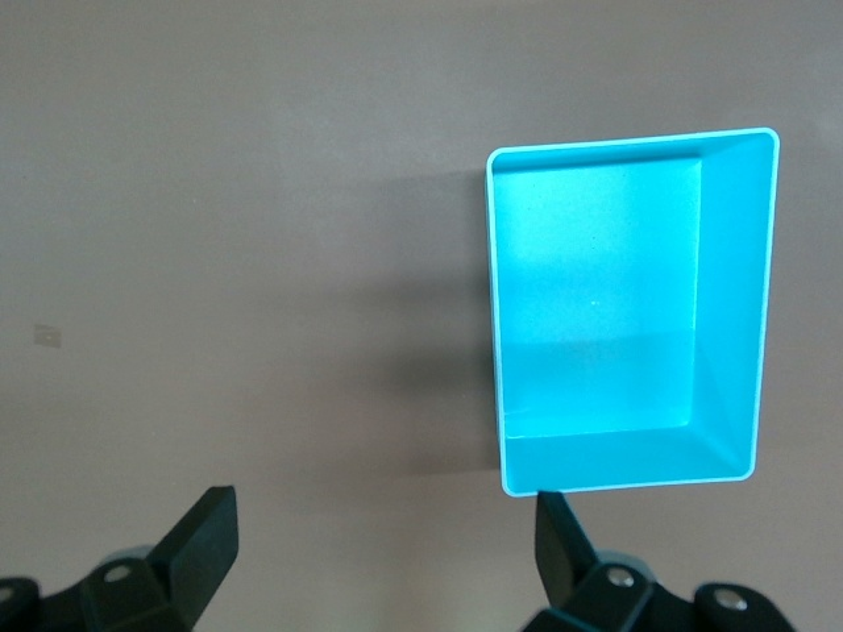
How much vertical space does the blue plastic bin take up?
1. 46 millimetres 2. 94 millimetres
2.

